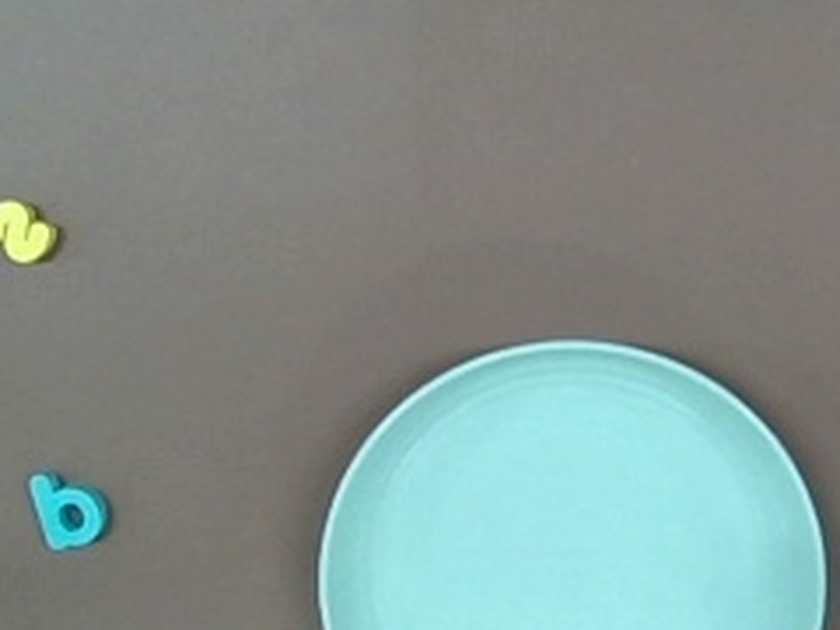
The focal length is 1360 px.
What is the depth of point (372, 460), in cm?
52.5
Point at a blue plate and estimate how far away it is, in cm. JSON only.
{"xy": [568, 575], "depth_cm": 55.1}
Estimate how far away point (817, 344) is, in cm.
53.9
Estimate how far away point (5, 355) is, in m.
0.540
